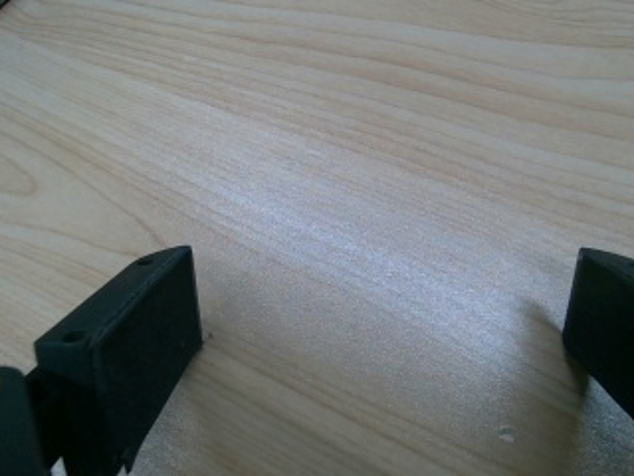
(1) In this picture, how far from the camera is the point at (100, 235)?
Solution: 11.6 centimetres
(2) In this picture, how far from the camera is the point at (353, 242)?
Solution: 11.1 centimetres
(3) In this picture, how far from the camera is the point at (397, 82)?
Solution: 13.7 centimetres
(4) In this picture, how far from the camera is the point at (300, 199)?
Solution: 11.8 centimetres
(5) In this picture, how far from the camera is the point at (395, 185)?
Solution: 11.8 centimetres
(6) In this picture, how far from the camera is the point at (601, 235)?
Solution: 10.7 centimetres
